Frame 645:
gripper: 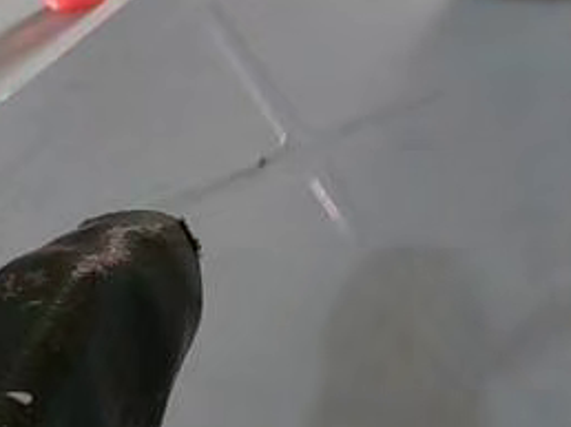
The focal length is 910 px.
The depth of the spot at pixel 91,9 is 1001 millimeters.
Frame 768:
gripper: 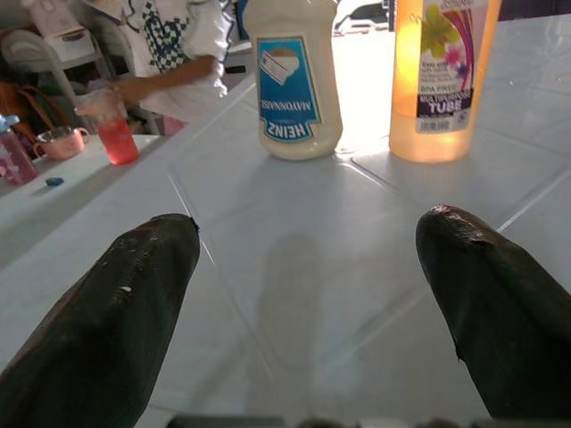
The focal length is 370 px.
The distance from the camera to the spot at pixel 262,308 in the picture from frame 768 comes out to 150 millimeters.
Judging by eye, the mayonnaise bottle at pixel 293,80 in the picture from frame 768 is 228 millimeters from the camera.
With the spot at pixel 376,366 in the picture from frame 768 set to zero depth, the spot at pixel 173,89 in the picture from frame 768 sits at 912 millimeters.
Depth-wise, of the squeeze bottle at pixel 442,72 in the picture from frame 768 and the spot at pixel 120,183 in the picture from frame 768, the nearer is the squeeze bottle at pixel 442,72 in the picture from frame 768.
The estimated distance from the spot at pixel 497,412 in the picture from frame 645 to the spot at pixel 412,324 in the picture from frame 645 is 25 millimeters.
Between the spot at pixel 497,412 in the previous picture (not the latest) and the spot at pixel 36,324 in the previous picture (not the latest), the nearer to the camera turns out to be the spot at pixel 36,324 in the previous picture (not the latest).
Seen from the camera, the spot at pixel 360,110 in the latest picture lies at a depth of 329 millimeters.
